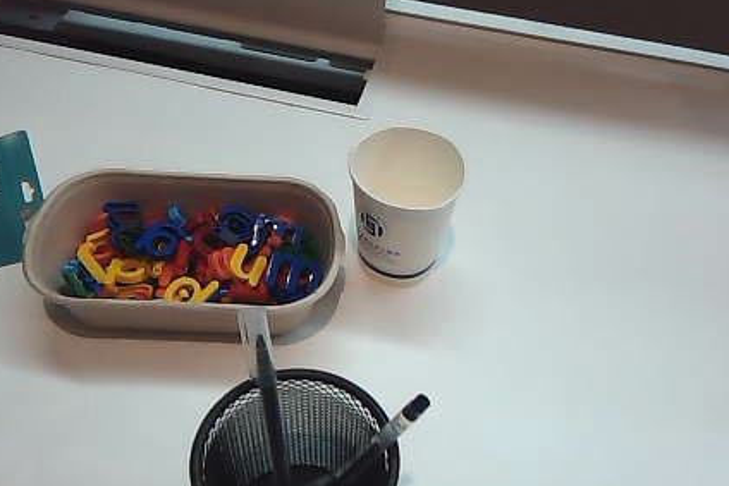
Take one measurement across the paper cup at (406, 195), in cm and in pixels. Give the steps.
Physical size ≈ 9.5 cm
Opposite edges: (406, 127), (406, 277)
Apparent size = 277 - 127 = 150 px
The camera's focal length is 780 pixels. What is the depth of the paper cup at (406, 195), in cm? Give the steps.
Depth = focal length × physical size / apparent size = 780 × 9.5 / 150 = 49.4 cm
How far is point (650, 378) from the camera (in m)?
0.489
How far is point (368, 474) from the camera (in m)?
0.353
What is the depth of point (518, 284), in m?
0.532
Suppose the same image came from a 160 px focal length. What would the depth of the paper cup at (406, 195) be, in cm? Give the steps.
Depth = focal length × physical size / apparent size = 160 × 9.5 / 150 = 10.1 cm
